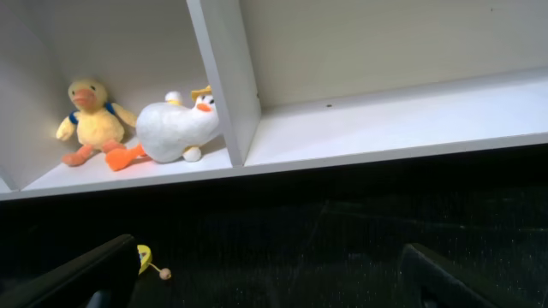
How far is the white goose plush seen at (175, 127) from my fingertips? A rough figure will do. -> I estimate 27cm.
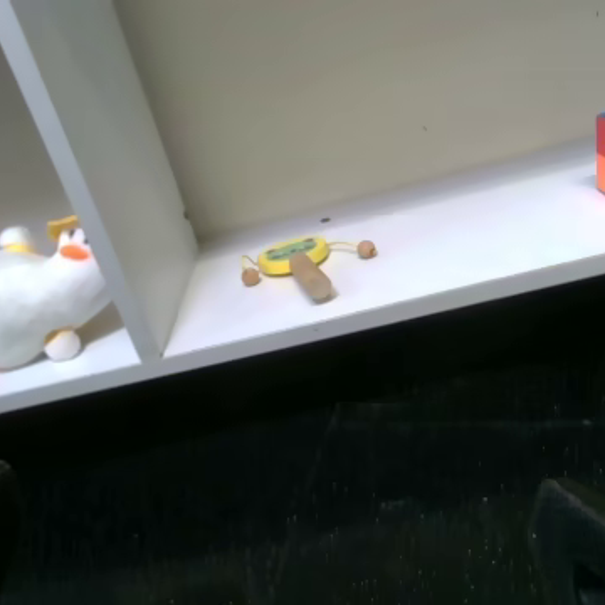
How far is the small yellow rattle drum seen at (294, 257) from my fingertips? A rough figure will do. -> I estimate 28cm.
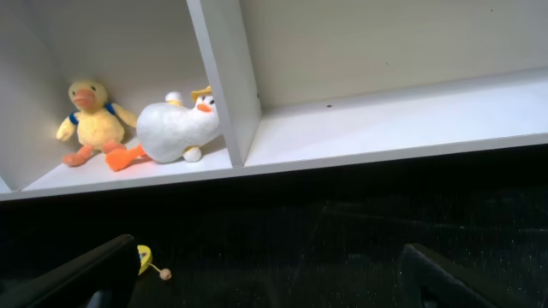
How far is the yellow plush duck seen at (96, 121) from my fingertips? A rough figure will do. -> I estimate 43cm.
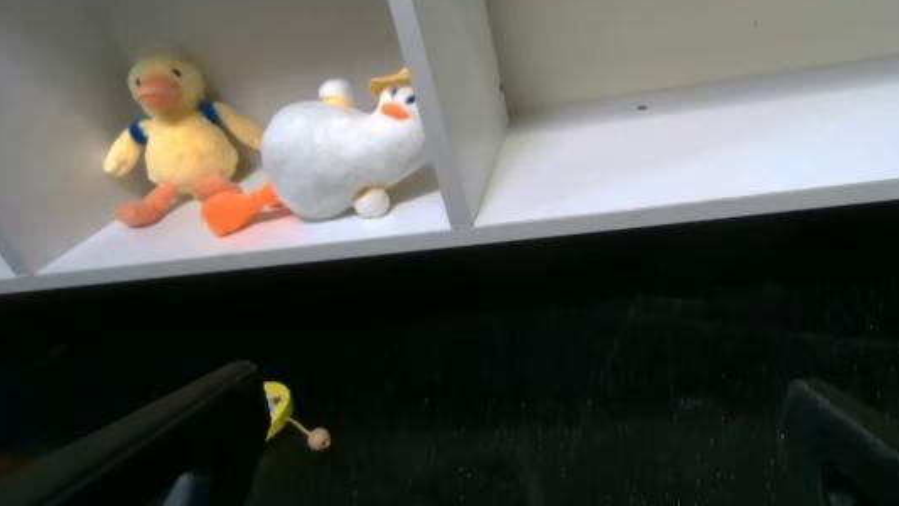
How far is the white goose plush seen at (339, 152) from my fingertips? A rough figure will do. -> I estimate 27cm.
